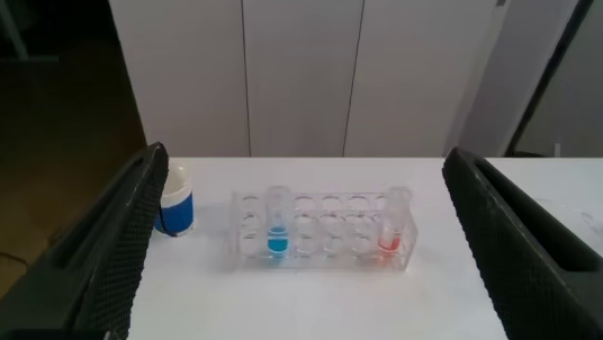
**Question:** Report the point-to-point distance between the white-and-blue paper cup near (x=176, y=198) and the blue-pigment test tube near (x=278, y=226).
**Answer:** around 14.1 centimetres

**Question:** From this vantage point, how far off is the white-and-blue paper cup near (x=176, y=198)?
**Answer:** around 47.0 centimetres

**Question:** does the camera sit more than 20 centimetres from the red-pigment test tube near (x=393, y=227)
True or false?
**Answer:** true

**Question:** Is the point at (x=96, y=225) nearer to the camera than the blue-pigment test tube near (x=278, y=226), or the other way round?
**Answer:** the point at (x=96, y=225)

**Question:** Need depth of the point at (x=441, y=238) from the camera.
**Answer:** around 54.7 centimetres

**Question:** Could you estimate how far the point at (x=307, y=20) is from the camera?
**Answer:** around 120.2 centimetres

